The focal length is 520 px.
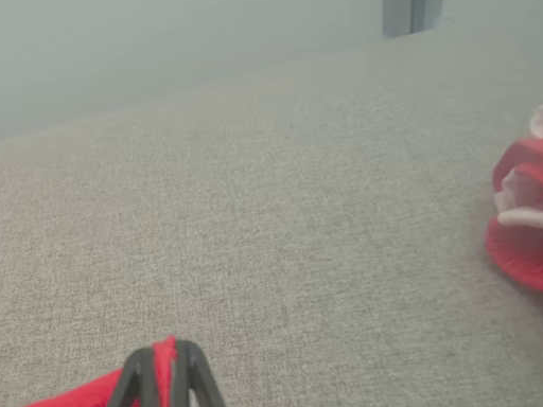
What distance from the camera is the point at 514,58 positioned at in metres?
0.311

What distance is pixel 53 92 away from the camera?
633mm

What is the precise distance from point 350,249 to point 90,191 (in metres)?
0.131

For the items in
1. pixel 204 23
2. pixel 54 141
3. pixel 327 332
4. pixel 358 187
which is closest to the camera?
pixel 327 332

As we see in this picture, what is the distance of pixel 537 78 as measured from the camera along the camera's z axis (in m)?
0.290

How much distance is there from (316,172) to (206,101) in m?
0.105

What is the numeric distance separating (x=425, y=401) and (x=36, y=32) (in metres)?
0.589

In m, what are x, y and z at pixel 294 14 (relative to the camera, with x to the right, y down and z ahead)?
(0.019, -0.199, 0.634)

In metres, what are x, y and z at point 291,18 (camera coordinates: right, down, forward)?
(0.016, -0.196, 0.636)

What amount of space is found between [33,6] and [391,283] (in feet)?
1.781

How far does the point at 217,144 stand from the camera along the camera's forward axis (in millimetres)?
276

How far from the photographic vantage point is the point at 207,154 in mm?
270

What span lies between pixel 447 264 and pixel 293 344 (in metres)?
0.061

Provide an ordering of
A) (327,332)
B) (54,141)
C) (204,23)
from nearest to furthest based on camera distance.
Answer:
(327,332)
(54,141)
(204,23)

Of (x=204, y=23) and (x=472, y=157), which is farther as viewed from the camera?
(x=204, y=23)

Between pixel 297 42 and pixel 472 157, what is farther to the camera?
pixel 297 42

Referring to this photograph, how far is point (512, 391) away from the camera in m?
0.153

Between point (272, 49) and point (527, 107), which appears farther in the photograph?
point (272, 49)

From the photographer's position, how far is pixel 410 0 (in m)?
0.648

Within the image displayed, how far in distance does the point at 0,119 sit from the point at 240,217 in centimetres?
53.9

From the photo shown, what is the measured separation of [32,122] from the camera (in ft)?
2.119

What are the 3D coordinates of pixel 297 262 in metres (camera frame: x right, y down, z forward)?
(0.009, 0.022, 0.200)

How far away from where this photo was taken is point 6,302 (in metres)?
0.194
